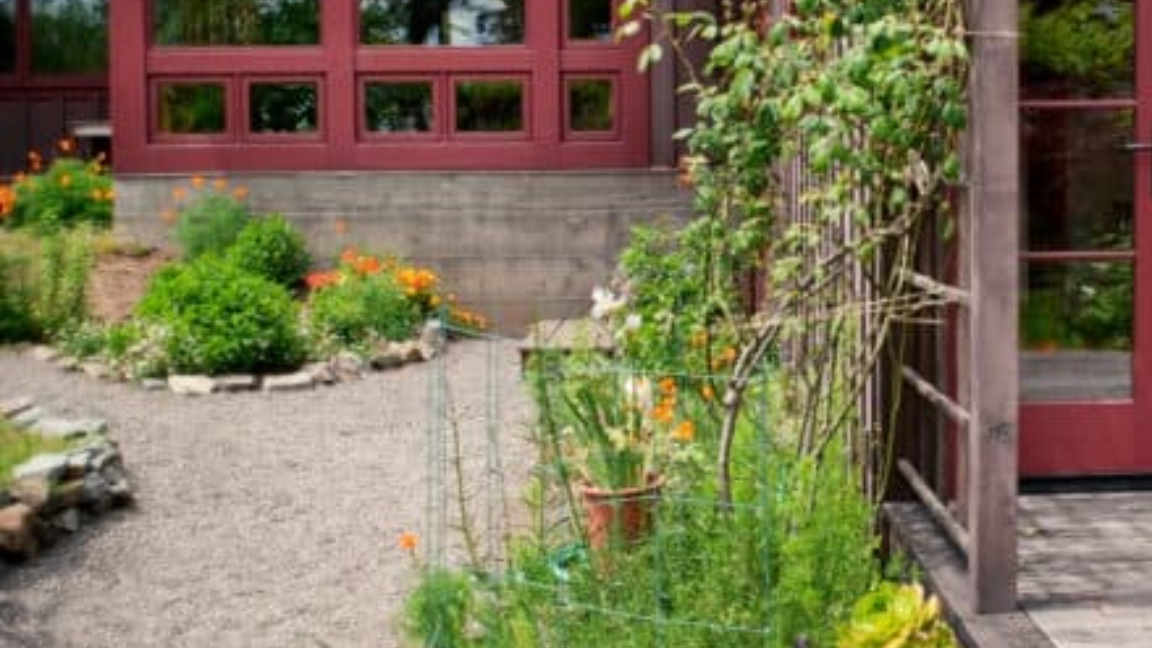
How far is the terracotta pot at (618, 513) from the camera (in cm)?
429.3
